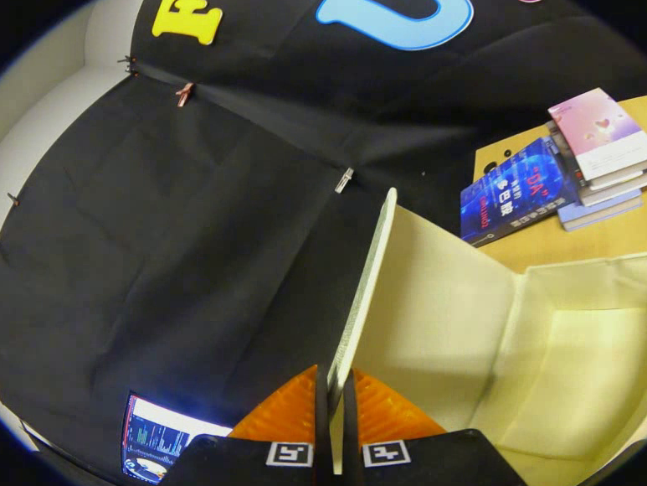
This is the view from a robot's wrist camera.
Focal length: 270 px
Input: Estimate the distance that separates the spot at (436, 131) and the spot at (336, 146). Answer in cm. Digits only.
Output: 34.2
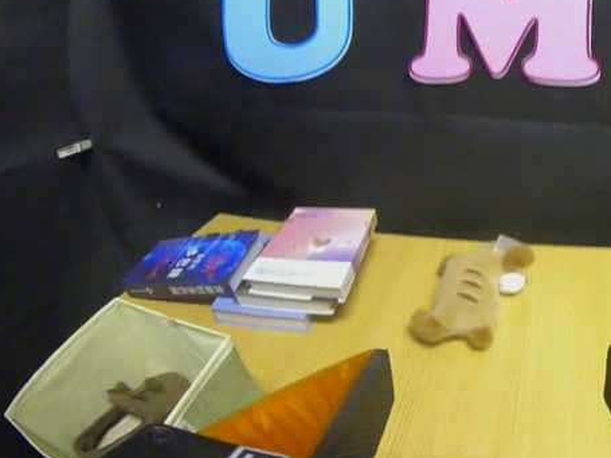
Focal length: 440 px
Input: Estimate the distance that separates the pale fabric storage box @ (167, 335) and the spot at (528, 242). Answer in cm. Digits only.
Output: 73.3
